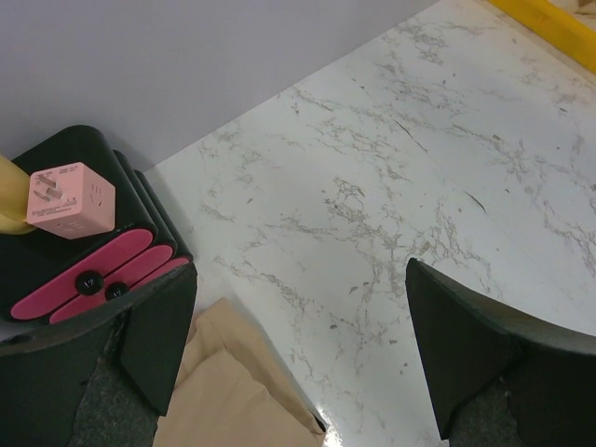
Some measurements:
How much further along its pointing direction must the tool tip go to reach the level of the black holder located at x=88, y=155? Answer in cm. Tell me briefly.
Around 29.4 centimeters forward.

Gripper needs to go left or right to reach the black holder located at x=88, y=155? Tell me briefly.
Looks like left.

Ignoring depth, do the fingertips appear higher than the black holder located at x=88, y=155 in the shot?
No.

